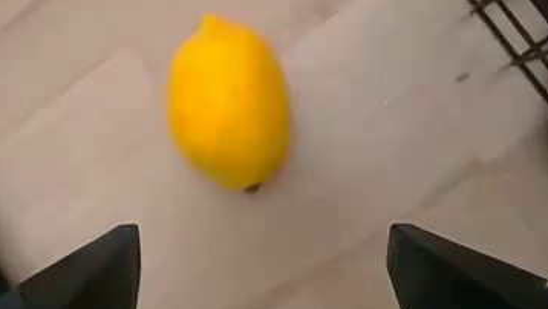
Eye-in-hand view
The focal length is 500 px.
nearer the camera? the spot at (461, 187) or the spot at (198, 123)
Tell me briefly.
The spot at (198, 123).

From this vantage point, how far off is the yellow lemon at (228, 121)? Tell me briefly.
Its depth is about 7.2 inches.

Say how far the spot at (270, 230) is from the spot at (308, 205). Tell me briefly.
Close to 0.8 inches.

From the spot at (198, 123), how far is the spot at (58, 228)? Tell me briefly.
~3.9 inches

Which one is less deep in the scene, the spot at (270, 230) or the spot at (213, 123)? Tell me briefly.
Closer: the spot at (213, 123)

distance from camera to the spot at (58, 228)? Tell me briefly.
Looks like 9.0 inches.

